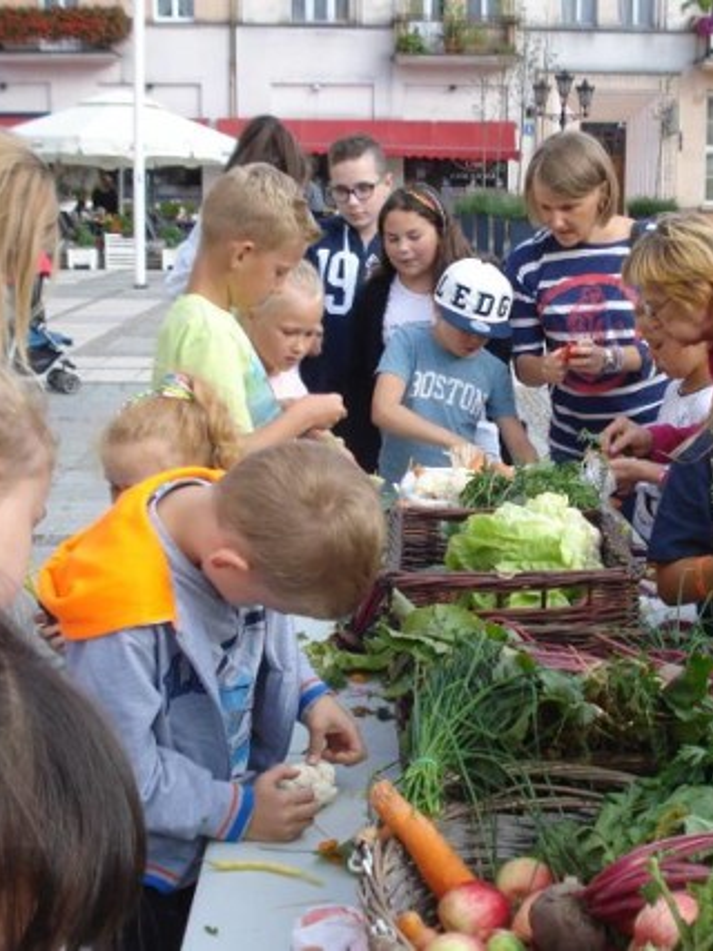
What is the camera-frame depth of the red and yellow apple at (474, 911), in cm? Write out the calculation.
Edges: (437, 911), (511, 911)
Physical size parallel to the image plane ≈ 8.8 cm
Size in pixels = 511 - 437 = 74 px
Focal length ≈ 1390 px
Depth = focal length · physical size / size in pixels = 1390 · 8.8 / 74 = 165.3 cm
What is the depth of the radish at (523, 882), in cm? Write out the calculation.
Edges: (498, 889), (545, 863)
Physical size parallel to the image plane ≈ 6.8 cm
Size in pixels = √((545 - 498)² + (889 - 863)²) = 54 px
Depth = focal length · physical size / size in pixels = 1390 · 6.8 / 54 = 175.0 cm
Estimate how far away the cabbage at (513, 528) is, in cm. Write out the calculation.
Edges: (447, 543), (600, 536)
Physical size parallel to the image plane ≈ 30.6 cm
Size in pixels = √((600 - 447)² + (543 - 536)²) = 153 px
Depth = focal length · physical size / size in pixels = 1390 · 30.6 / 153 = 278.0 cm
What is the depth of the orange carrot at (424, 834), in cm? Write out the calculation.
Edges: (375, 781), (456, 888)
Physical size parallel to the image plane ≈ 16.9 cm
Size in pixels = √((456 - 375)² + (888 - 781)²) = 134 px
Depth = focal length · physical size / size in pixels = 1390 · 16.9 / 134 = 175.3 cm
